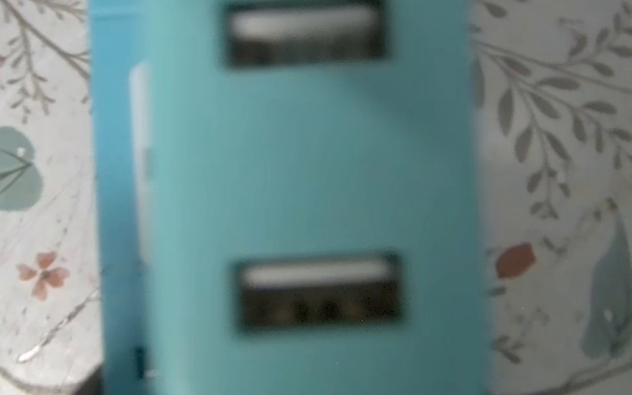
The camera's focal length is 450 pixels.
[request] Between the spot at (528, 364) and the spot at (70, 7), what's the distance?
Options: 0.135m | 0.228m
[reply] 0.135m
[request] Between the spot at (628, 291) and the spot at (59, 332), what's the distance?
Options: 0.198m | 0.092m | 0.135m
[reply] 0.135m
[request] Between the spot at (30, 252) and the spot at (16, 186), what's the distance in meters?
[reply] 0.015m
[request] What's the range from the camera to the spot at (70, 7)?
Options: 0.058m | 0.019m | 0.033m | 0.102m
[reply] 0.102m
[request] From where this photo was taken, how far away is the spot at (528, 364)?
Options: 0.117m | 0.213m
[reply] 0.117m
